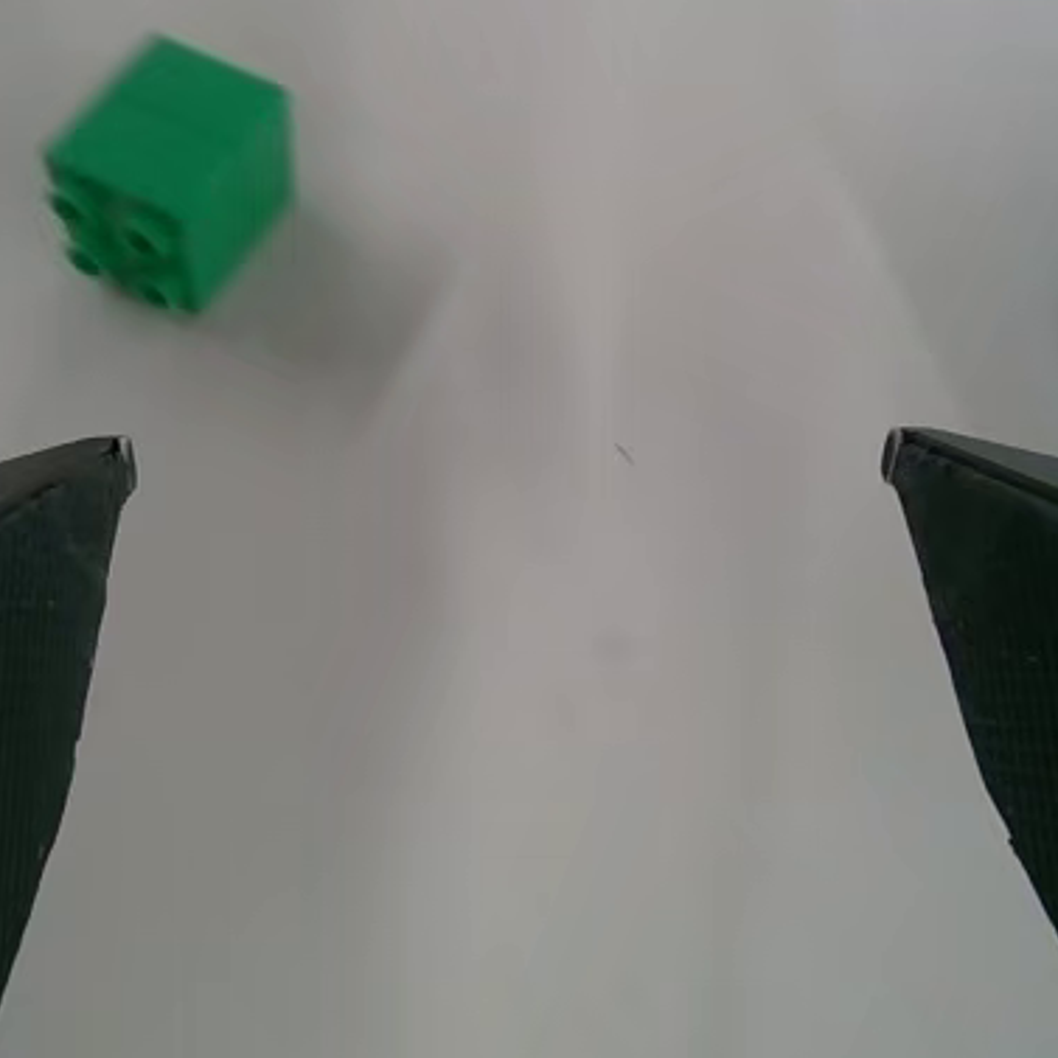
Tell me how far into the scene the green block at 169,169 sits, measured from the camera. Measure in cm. 19.4
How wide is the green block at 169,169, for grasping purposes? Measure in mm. 41
